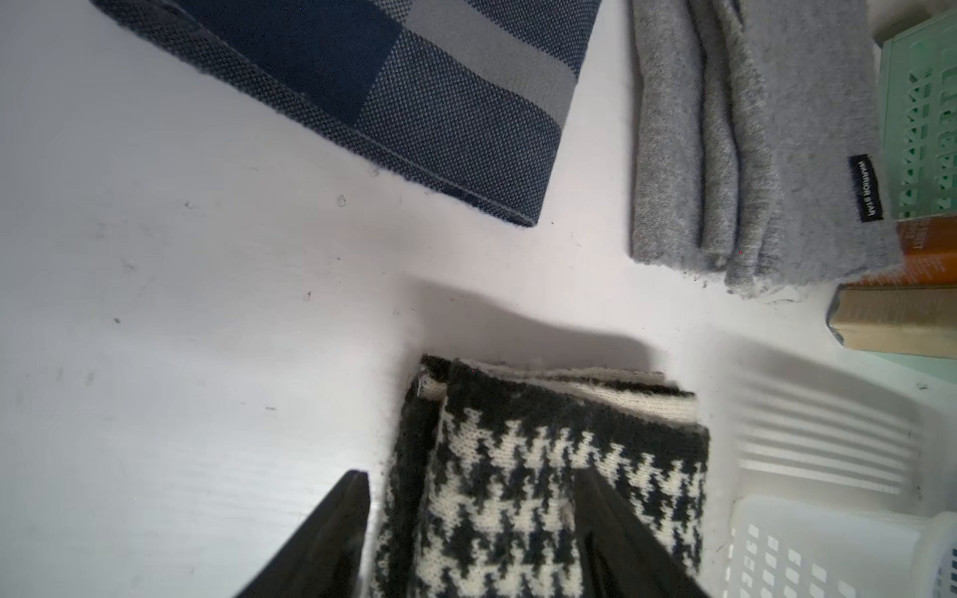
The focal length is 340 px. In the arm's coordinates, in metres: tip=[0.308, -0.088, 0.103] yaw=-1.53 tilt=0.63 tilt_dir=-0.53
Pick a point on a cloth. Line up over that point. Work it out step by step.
Cloth: at (436, 85)
Spot straight below the gripper: (421, 414)
Error right in the image: about 0.008 m
Error up in the image: about 0.153 m
Image right, in the arm's axes = (cos(yaw), sin(yaw)) = (cos(-1.53), sin(-1.53)) = (0.041, -0.999)
Image up, in the arm's axes = (-sin(yaw), cos(yaw)) = (0.999, 0.041)
Move = error right * image right + error up * image up = 0.008 * (0.041, -0.999) + 0.153 * (0.999, 0.041) = (0.153, -0.002) m
Target = tip + move = (0.308, -0.088) + (0.153, -0.002) = (0.461, -0.090) m
Distance to move = sqrt(0.153^2 + (-0.002)^2) = 0.153 m
Lined up before moving (within 0.02 m)? 0.153 >= 0.02, so no
